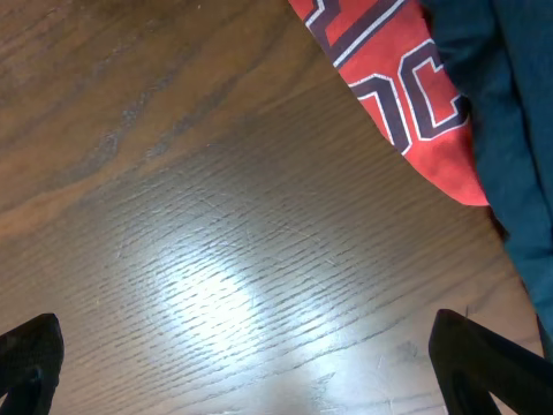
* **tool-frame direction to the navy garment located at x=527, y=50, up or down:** up
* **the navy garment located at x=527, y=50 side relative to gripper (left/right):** right
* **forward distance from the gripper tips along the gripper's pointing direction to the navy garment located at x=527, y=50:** 9.8 cm
